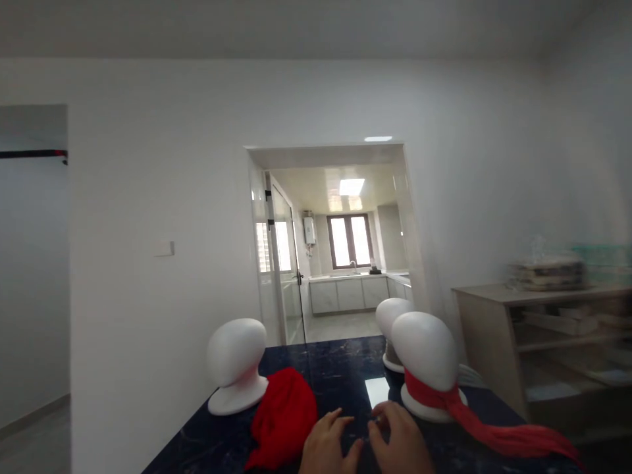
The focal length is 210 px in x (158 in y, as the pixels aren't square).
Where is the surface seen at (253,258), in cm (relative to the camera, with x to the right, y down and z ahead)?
(-29.5, 13.9, 106.7)

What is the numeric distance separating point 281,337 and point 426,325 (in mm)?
1087

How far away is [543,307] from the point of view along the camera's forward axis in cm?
86.8

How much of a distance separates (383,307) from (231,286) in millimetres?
717

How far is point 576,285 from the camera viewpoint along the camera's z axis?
0.69 metres

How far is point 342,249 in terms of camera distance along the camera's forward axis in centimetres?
488.0

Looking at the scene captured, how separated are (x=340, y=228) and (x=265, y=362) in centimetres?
392.0

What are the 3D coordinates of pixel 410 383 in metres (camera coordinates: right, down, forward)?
(0.246, 0.507, 0.488)

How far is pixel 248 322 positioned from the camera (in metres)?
0.71

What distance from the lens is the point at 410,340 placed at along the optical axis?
18.99 inches

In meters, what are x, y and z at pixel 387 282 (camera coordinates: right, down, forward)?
(1.358, 1.149, 3.726)

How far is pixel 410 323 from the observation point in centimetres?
51.8

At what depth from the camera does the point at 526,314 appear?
2.780 feet

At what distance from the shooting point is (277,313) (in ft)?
4.24

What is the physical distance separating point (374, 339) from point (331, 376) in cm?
33.7

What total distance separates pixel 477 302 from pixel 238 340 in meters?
0.97

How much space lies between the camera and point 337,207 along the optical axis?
408.1 cm
